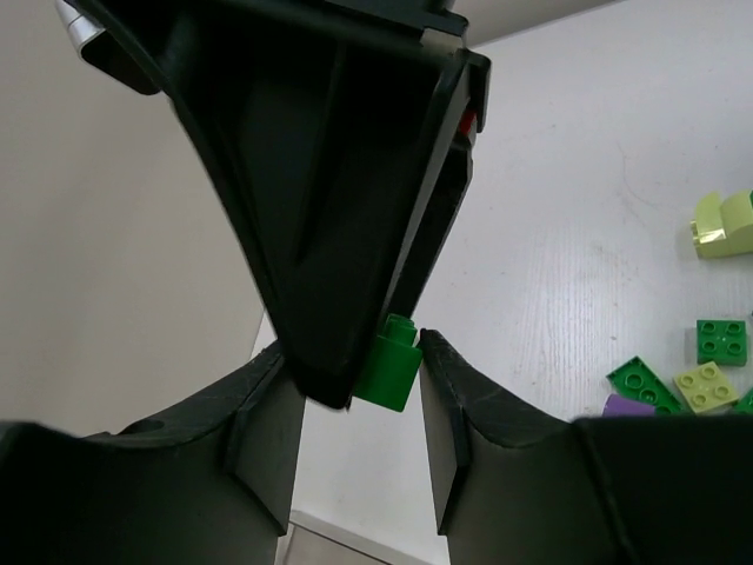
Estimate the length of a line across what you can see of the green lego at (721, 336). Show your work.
Real size ≈ 3.4 cm
Opposite edges: (721, 320), (721, 364)
Apparent size = 364 - 320 = 44 px
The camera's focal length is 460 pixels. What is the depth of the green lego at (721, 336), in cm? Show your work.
Distance from the camera = focal length × real size / apparent size = 460 × 3.4 / 44 = 35.5 cm
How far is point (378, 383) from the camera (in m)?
0.128
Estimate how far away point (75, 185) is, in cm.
44.5
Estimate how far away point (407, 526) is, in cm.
43.7
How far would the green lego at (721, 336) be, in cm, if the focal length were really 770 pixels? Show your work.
Distance from the camera = focal length × real size / apparent size = 770 × 3.4 / 44 = 59.5 cm
